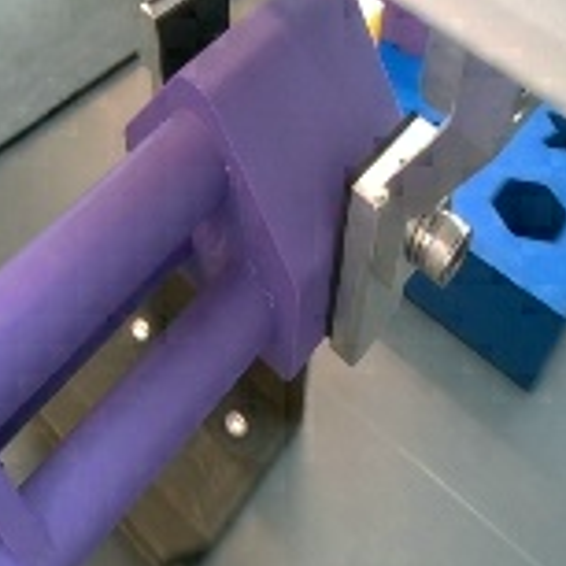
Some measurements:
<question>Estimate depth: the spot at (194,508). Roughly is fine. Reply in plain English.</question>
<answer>The spot at (194,508) lies at roughly 282 millimetres from the camera.</answer>
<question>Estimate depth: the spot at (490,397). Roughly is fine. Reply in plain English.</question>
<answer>The spot at (490,397) lies at roughly 335 millimetres from the camera.</answer>
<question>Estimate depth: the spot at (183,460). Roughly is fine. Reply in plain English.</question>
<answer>The spot at (183,460) lies at roughly 295 millimetres from the camera.</answer>
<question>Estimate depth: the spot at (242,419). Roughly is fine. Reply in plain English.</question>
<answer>The spot at (242,419) lies at roughly 304 millimetres from the camera.</answer>
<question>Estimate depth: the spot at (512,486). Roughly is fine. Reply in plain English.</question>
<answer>The spot at (512,486) lies at roughly 305 millimetres from the camera.</answer>
